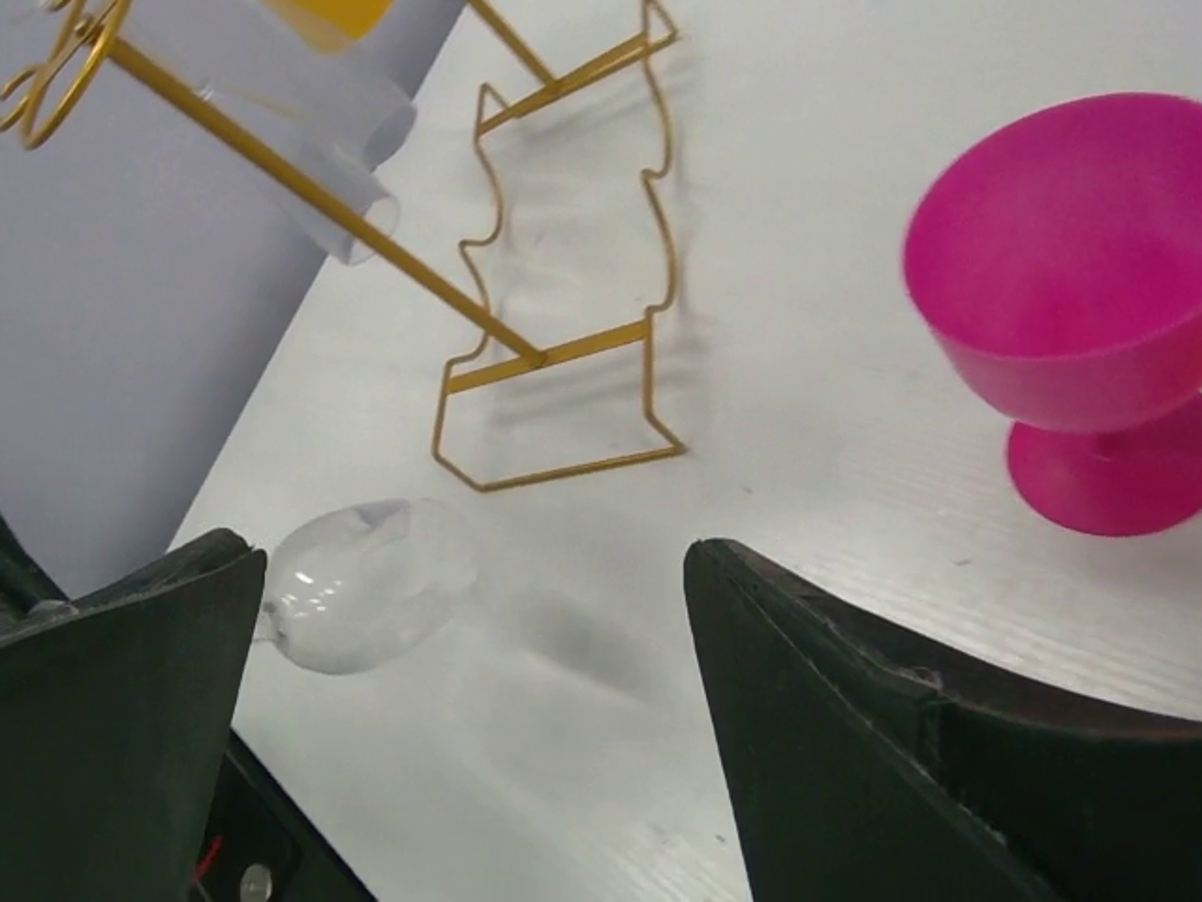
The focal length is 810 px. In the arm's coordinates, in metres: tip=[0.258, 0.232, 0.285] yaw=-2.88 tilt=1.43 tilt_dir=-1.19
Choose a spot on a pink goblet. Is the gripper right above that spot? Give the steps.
Pink goblet: at (1090, 226)
Spot straight below the gripper: (881, 748)
Error right in the image ≈ 0.124 m
Error up in the image ≈ 0.125 m
Image right, in the arm's axes = (cos(yaw), sin(yaw)) = (cos(-2.88), sin(-2.88)) = (-0.966, -0.259)
Image up, in the arm's axes = (-sin(yaw), cos(yaw)) = (0.259, -0.966)
Move = error right × image right + error up × image up = 0.124 × (-0.966, -0.259) + 0.125 × (0.259, -0.966) = (-0.087, -0.153) m
New position = tip + move = (0.258, 0.232) + (-0.087, -0.153) = (0.171, 0.079) m
Distance to move = √((-0.087)² + (-0.153)²) = 0.176 m
Lined up (within 0.02 m)? 0.176 ≥ 0.02, so no
